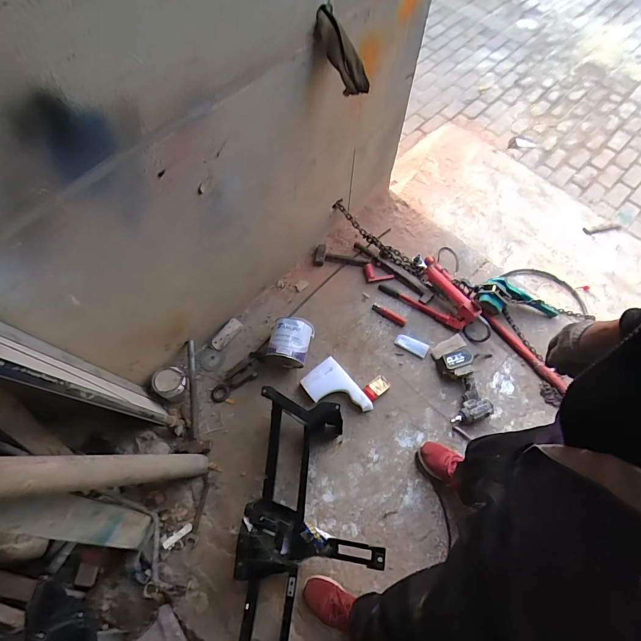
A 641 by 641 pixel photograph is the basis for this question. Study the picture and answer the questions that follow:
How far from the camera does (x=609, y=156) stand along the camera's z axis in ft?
7.056

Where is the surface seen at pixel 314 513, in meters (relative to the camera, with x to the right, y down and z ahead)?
(-0.020, 0.658, 1.273)

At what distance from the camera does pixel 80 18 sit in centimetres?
57.4

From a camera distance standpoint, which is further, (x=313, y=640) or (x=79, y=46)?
(x=313, y=640)

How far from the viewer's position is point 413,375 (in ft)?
4.780

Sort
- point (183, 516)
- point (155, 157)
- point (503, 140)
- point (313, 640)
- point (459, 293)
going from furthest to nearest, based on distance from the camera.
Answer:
point (503, 140) → point (459, 293) → point (183, 516) → point (313, 640) → point (155, 157)

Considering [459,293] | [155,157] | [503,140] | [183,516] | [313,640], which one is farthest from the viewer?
[503,140]

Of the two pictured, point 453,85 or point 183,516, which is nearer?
point 183,516

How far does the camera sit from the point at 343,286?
5.238 feet

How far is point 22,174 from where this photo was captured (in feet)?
2.146

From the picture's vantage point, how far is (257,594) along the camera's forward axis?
1.127 metres

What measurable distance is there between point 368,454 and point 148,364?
83.5 centimetres

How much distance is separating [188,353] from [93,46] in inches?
38.74

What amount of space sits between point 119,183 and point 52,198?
129mm

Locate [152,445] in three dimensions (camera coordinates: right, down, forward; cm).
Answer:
(-58.3, 43.4, 130.0)

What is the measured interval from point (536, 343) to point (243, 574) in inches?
51.95

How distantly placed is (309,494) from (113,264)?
957mm

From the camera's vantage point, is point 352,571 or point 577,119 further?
point 577,119

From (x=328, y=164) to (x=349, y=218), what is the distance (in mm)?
290

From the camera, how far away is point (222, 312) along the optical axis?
58.86 inches

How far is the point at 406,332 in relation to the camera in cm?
151.5

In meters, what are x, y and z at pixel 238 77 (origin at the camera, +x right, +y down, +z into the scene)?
(-0.175, -0.520, 0.798)

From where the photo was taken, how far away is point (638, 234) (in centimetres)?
193.2
